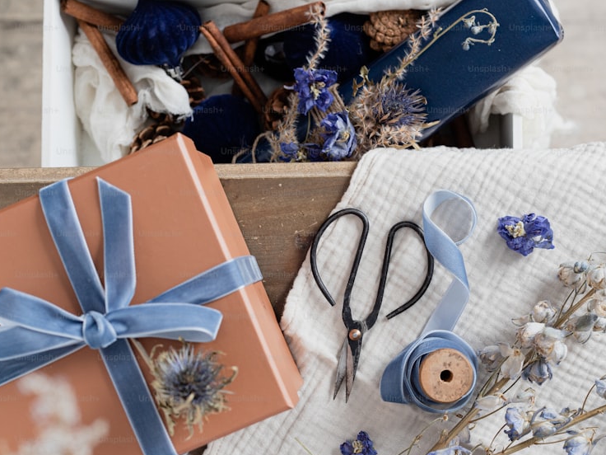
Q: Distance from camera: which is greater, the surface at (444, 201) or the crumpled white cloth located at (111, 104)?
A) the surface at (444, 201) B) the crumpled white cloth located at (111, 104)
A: B) the crumpled white cloth located at (111, 104)
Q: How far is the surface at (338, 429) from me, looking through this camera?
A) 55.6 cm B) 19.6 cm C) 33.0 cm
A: A) 55.6 cm
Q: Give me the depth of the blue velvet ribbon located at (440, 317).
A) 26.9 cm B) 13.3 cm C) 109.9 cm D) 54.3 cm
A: D) 54.3 cm
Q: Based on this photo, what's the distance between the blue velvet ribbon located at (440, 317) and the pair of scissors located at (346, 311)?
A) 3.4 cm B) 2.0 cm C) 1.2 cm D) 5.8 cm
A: D) 5.8 cm
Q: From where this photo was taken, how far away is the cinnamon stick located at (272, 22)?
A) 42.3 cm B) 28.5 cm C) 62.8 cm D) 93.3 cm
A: C) 62.8 cm
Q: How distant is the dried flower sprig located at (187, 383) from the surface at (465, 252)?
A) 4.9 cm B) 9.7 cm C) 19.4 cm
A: C) 19.4 cm
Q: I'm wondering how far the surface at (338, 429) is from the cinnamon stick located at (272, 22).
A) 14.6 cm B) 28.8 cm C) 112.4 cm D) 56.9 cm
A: B) 28.8 cm
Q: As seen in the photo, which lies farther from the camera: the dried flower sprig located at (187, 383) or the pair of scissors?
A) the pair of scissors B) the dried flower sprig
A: A) the pair of scissors
